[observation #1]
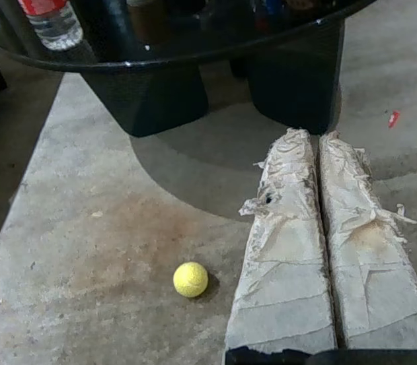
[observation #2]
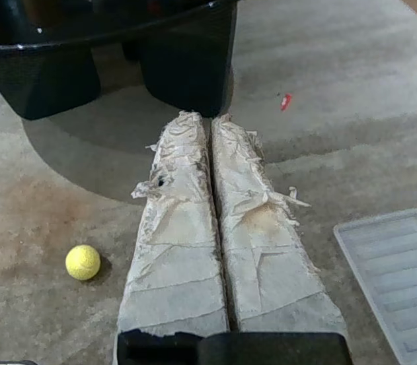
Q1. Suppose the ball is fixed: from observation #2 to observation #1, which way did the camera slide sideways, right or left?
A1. left

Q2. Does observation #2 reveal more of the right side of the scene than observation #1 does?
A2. yes

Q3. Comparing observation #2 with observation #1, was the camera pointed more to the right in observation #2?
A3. yes

